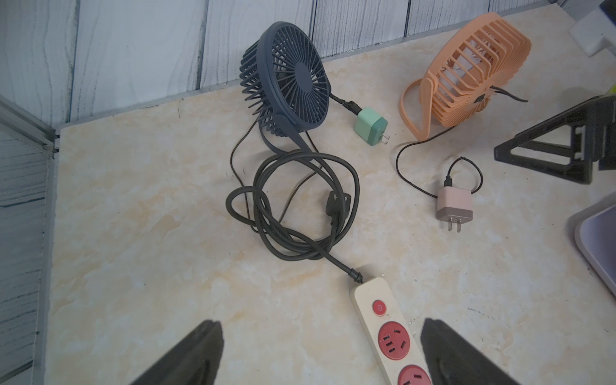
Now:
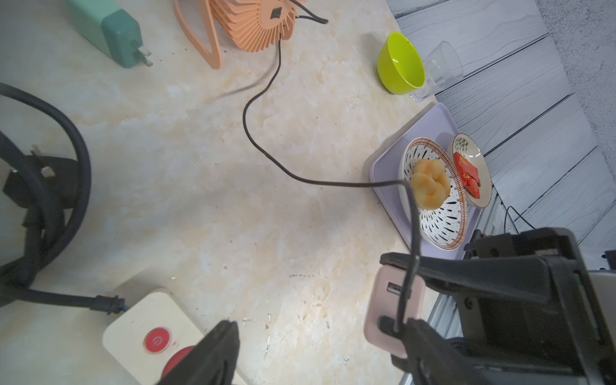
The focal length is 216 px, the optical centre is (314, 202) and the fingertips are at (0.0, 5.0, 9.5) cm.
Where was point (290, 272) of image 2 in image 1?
[469, 305]
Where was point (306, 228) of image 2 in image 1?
[487, 271]
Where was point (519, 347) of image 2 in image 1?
out of view
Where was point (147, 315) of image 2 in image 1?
[374, 289]
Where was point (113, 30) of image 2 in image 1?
[376, 128]
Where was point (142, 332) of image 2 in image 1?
[372, 299]
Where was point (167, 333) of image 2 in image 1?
[384, 306]
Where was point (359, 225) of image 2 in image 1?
[557, 286]
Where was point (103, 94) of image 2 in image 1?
[360, 160]
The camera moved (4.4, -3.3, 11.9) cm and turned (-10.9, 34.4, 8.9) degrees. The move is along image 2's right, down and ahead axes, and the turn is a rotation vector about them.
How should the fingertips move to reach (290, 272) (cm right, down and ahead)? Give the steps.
In image 1: (469, 305)
Lens distortion: small, but non-square pixels can throw off triangulation
Depth ≈ 25.8 cm
Right of the camera ≈ -2.8 cm
Down from the camera ≈ 7.9 cm
Offset = (right, down, depth) - fingertips = (-2.8, 7.9, 25.8) - (0.0, 5.0, 9.5) = (-2.8, 2.9, 16.3) cm
Is that point where the fingertips would close? no
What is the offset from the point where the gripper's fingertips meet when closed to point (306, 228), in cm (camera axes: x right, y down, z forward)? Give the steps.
In image 1: (487, 271)
Lens distortion: small
Without the rotation = (487, 271) rotated by (10.9, -34.4, -8.9) degrees = (332, 205)
Parallax in x = 332 - 306 = 26 px
Pixels from centre = 332 - 314 = 18 px
Depth = (focal length × move right - pixels from centre × move ahead) / parallax = (216 × 4.4 - 18 × 11.9) / 26 = (950.4 - 214.2) / 26 = 736.2 / 26 = 28.3 cm
Right of the camera ≈ -1.0 cm
Down from the camera ≈ 3.2 cm
Offset = (right, down, depth) - fingertips = (-1.0, 3.2, 28.3) - (0.0, 5.0, 9.5) = (-1.0, -1.8, 18.8) cm
Is that point where the fingertips would close? no
